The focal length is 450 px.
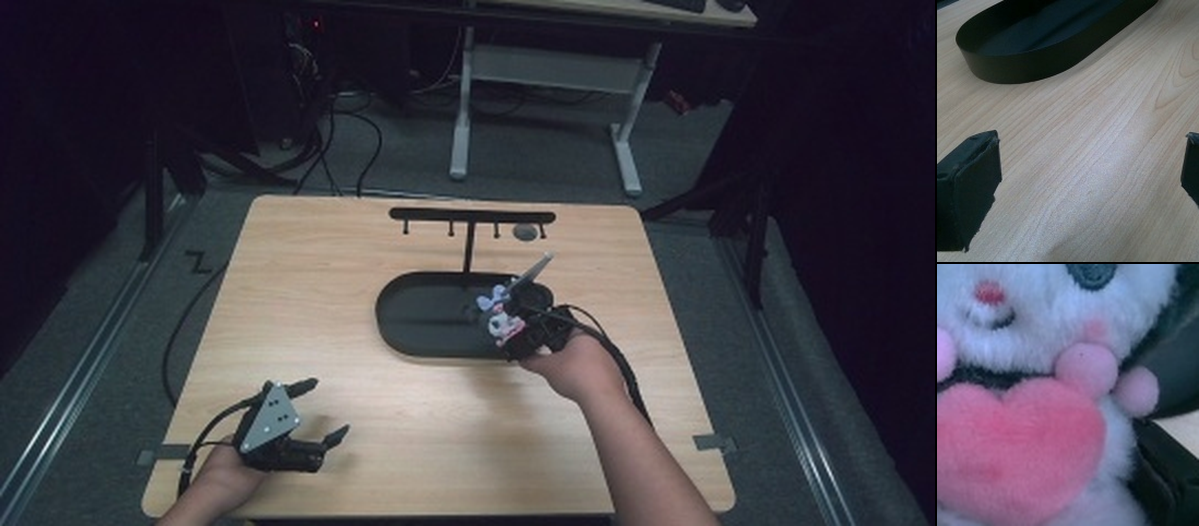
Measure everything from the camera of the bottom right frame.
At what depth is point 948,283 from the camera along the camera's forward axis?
63mm

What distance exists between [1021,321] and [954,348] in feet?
0.034

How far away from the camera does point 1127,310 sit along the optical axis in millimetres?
65

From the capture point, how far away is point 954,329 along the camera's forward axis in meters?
0.064

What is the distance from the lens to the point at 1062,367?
66 millimetres

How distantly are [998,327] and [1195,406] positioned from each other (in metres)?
0.152

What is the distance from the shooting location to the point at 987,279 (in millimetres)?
62

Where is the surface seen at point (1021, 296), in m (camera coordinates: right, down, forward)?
(-0.007, -0.013, 0.063)

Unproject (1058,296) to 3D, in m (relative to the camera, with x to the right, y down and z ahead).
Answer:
(-0.002, -0.013, 0.063)

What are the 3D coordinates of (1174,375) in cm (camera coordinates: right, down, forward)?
(4.5, -0.8, 21.2)

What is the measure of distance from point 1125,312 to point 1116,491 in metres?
0.032

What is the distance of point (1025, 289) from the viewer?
0.063 m

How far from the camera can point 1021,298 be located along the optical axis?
0.207 feet

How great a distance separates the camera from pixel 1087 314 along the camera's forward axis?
64 millimetres

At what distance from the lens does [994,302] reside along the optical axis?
0.063 meters

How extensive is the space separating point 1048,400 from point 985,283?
1.8 cm
